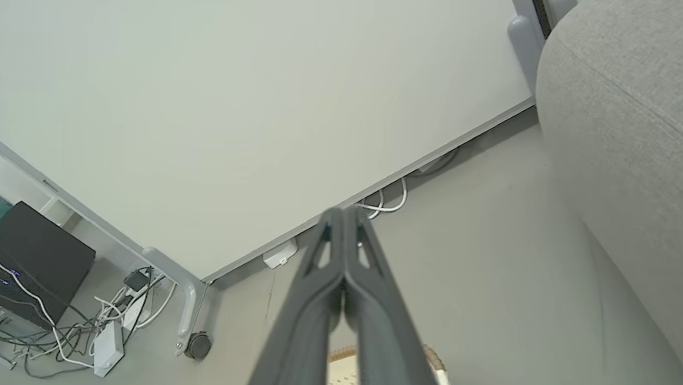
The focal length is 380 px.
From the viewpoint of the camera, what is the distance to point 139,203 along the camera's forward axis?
849 millimetres

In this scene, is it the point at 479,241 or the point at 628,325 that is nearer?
the point at 628,325

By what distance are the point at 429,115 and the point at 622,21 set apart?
1.467 ft

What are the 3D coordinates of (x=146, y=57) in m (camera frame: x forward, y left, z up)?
(0.661, 0.344, 0.238)

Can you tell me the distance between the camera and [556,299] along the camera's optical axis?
0.529m

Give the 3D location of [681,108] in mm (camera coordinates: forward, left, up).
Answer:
(230, -217, 54)

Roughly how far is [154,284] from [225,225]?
64.5cm

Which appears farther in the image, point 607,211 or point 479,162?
point 479,162

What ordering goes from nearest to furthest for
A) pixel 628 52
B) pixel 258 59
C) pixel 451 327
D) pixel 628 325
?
pixel 628 52
pixel 628 325
pixel 451 327
pixel 258 59

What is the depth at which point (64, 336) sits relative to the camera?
1.509 meters

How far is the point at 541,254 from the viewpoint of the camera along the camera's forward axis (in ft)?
1.934

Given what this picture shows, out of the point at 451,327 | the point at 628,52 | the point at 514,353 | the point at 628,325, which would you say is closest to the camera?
the point at 628,52

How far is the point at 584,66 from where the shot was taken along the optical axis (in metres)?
0.325

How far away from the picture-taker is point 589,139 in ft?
1.046

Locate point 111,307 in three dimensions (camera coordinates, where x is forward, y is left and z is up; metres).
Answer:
(1.329, 0.826, -0.412)

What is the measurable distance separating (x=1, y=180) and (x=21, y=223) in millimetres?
725

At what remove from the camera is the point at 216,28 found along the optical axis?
2.094 ft

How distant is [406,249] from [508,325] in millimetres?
261

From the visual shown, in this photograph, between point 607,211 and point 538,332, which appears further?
point 538,332

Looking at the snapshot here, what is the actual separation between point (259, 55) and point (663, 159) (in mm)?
602

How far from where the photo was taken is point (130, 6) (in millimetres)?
611

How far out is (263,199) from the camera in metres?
0.856

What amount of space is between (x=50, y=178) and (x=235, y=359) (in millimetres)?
563
